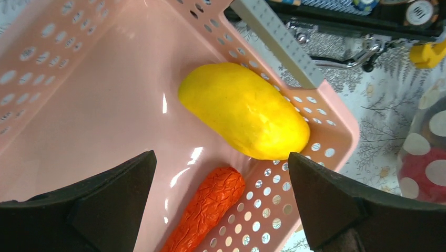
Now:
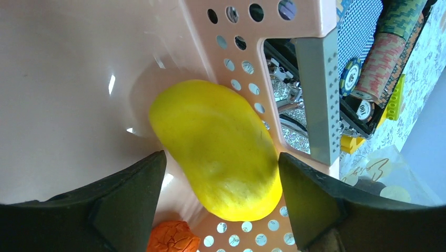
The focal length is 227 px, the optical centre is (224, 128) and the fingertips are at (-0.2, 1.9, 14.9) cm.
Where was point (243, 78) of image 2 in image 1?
[231, 46]
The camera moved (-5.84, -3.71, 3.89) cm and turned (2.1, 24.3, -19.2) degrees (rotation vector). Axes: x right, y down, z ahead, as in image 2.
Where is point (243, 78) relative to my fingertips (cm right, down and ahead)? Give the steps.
In image 1: (231, 46)
Lens distortion: small
With the camera's turn undone = (231, 46) rotated by (-2.1, -24.3, 19.2) degrees = (160, 42)
Disparity in x = 160 - 243 = -83 px
Pixels from centre = 160 - 224 = -64 px
Depth = (focal length × move right - pixels from centre × move ahead) / disparity = (227 × (-5.84) - (-64) × 3.89) / (-83) = (-1325.68 - (-248.96)) / (-83) = -1076.72 / (-83) = 13.0 cm
Right of the camera = (x - centre x) × depth / focal length = (243 - 224) × 13.0 / 227 = 1.1 cm
Down from the camera = (y - centre y) × depth / focal length = (78 - 128) × 13.0 / 227 = -2.9 cm
Offset = (right, down, depth) - fingertips = (1.1, -2.9, 13.0) - (-0.2, 1.9, 14.9) = (1.3, -4.8, -1.9) cm
Is that point where the fingertips would close? no
